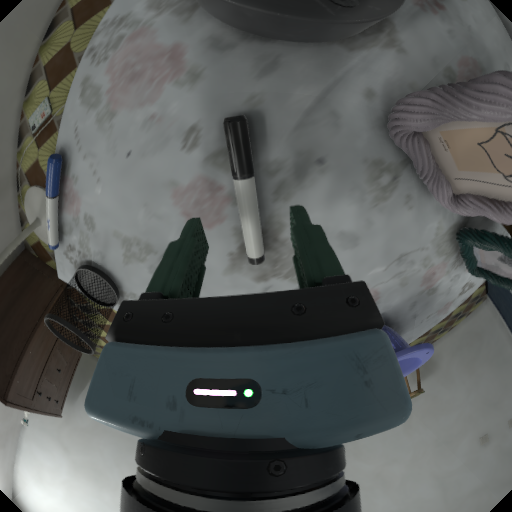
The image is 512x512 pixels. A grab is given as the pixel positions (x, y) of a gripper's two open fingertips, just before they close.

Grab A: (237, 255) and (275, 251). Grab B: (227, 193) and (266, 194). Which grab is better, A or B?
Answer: B

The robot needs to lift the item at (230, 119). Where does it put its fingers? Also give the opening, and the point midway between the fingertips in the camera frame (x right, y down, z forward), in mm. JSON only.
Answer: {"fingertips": [[224, 197], [269, 191]], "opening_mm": 39, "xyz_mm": [-8, -53, 174]}

